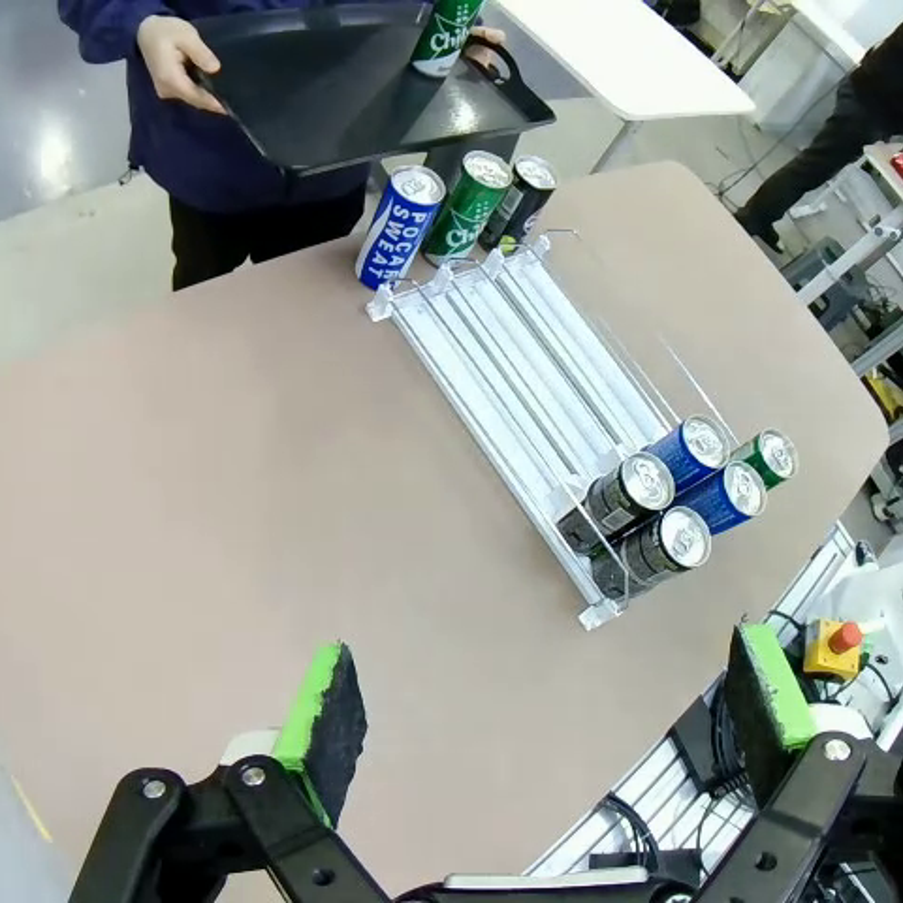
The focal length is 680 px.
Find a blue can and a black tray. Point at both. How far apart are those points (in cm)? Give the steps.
Blue can: pixel (414, 192), depth ~ 57.7 cm
Black tray: pixel (318, 83), depth ~ 64.0 cm
Gap in the image plane ~ 20.2 cm
Depth gap = 64.0 - 57.7 = 6.3 cm
Straight-line distance = sqrt(gap in the image plane**2 + depth gap**2) = sqrt(20.2**2 + 6.3**2) = 21.2 cm
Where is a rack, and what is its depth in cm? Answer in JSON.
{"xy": [544, 384], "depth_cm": 70.4}
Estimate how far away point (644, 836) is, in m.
0.669
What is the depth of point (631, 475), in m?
0.544
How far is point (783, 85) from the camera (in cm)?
310.7
